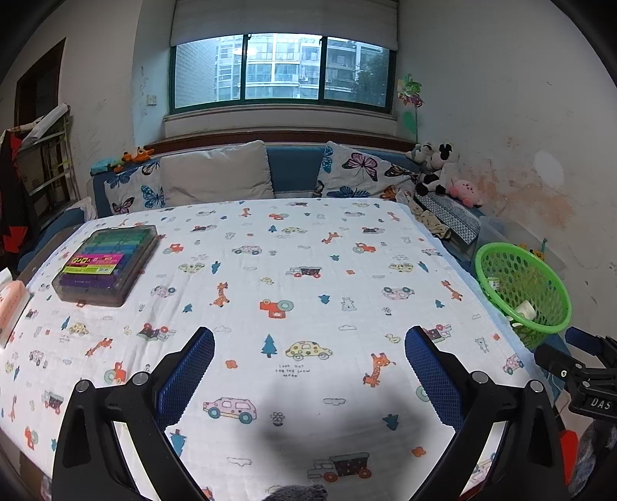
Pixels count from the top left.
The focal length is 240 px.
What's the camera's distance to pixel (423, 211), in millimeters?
It's 1205mm away.

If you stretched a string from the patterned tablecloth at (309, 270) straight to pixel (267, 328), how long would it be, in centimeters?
It comes to 13.2cm.

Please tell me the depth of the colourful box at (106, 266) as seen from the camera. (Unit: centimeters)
The colourful box at (106, 266) sits about 29.4cm away.

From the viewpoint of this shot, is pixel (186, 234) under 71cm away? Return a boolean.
True

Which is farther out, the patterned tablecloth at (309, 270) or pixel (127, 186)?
Probably pixel (127, 186).

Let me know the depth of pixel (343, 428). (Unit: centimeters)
Somewhere near 18.3cm.

